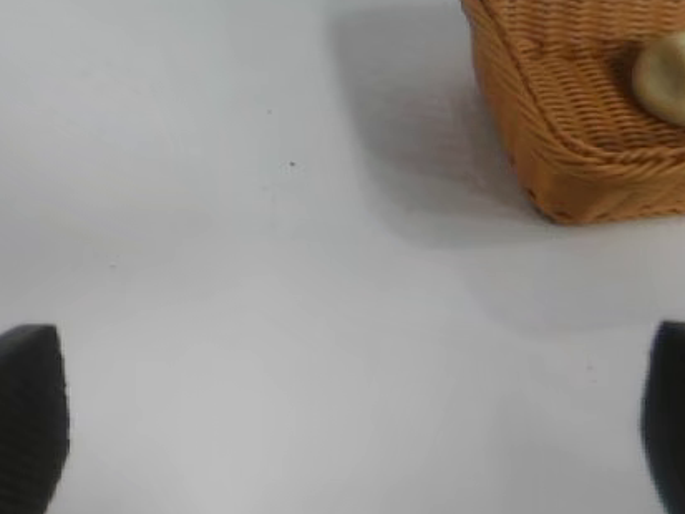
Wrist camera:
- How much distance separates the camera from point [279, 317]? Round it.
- About 43 centimetres.
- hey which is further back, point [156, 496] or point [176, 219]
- Point [176, 219].
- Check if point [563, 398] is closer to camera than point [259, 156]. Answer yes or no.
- Yes.
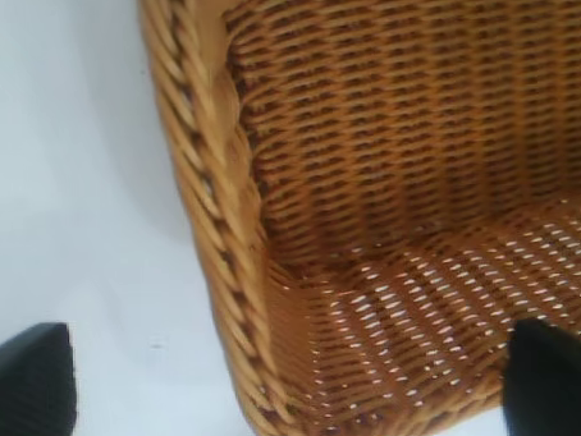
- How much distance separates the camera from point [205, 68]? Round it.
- About 17 centimetres.
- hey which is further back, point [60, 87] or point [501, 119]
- Point [501, 119].
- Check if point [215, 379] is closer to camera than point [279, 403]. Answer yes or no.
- No.
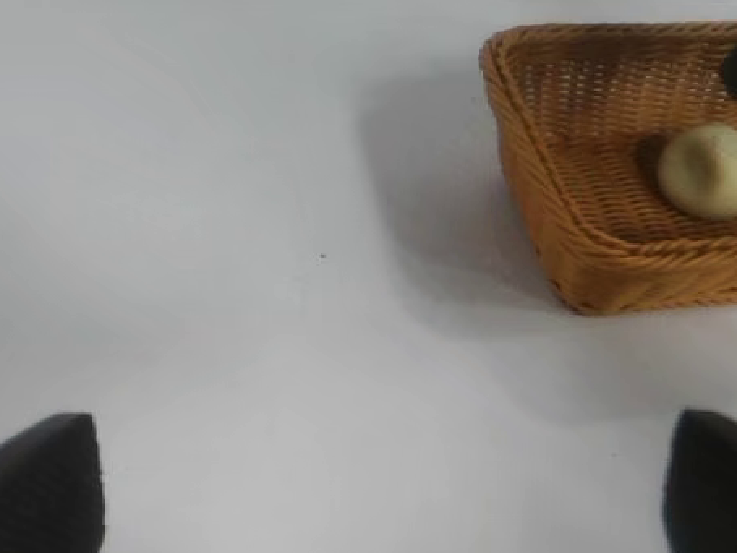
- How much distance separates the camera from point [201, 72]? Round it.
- About 59 centimetres.
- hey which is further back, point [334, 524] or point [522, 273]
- Point [522, 273].
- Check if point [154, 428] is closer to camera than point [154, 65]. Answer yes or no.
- Yes.
